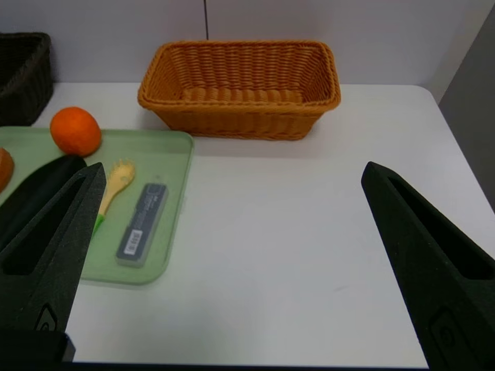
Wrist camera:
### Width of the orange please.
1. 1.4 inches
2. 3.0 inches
2.

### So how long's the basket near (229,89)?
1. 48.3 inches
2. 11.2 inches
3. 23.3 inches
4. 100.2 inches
2.

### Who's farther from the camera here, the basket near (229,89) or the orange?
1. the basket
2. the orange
1.

